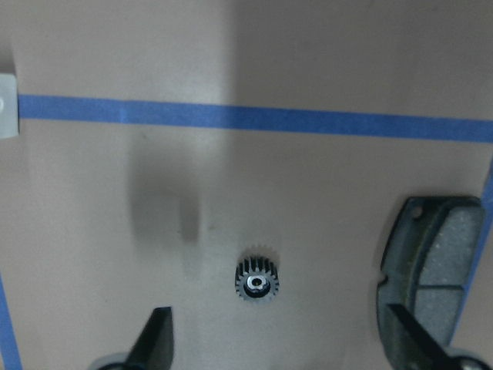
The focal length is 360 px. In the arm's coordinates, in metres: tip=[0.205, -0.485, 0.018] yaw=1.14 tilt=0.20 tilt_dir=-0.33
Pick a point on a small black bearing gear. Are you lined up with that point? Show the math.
Small black bearing gear: at (256, 277)
Spot straight below the gripper: (273, 293)
Error right in the picture ≈ -0.009 m
Error up in the picture ≈ 0.008 m
Picture right, in the arm's axes = (cos(yaw), sin(yaw)) = (cos(1.14), sin(1.14)) = (0.418, 0.909)
Picture up, in the arm's axes = (-sin(yaw), cos(yaw)) = (-0.909, 0.418)
Move = error right · picture right + error up · picture up = -0.009 · (0.418, 0.909) + 0.008 · (-0.909, 0.418) = (-0.011, -0.005) m
Target = tip + move = (0.205, -0.485) + (-0.011, -0.005) = (0.194, -0.490) m
Length of the move = √((-0.011)² + (-0.005)²) = 0.012 m
Lined up (within 0.02 m)? 0.012 < 0.02, so yes
